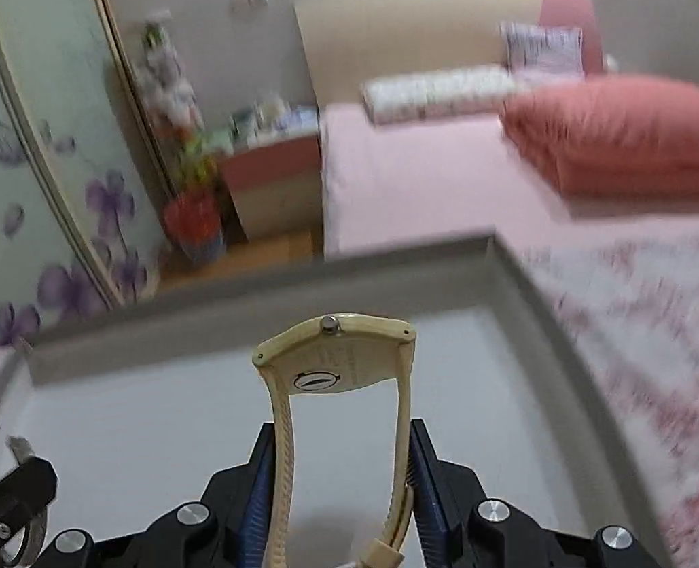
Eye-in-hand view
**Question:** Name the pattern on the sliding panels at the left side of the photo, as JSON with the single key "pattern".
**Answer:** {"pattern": "purple flowers"}

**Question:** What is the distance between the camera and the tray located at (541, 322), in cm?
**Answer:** 17.2 cm

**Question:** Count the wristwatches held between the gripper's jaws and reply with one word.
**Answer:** One

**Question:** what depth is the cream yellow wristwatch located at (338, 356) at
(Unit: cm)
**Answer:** 11.2 cm

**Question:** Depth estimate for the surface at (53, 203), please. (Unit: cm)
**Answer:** 117.7 cm

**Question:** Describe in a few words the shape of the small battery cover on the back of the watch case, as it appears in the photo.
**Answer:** a flattened oval

